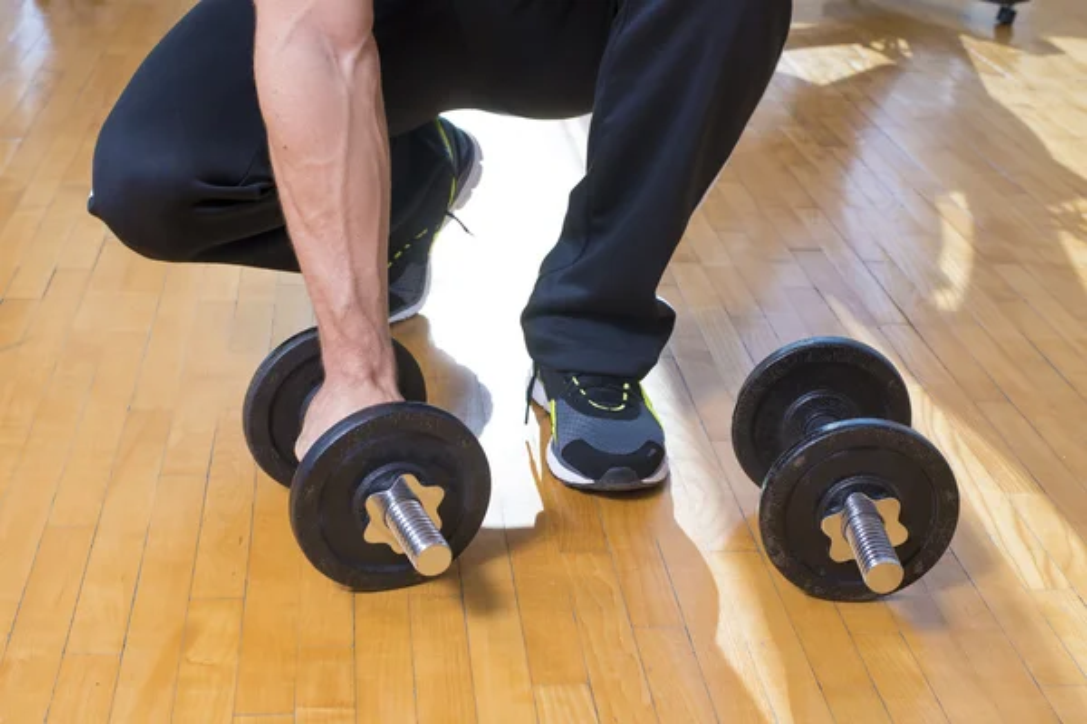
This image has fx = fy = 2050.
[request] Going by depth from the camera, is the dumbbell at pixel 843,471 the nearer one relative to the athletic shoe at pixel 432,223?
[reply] yes
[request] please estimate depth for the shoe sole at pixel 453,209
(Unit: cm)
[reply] 238 centimetres
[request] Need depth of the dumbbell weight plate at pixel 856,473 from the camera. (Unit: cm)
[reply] 181 centimetres
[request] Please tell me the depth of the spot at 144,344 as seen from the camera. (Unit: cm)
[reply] 229 centimetres
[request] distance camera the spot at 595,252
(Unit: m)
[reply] 2.03 metres
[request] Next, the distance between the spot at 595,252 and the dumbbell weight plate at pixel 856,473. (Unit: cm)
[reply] 37 centimetres
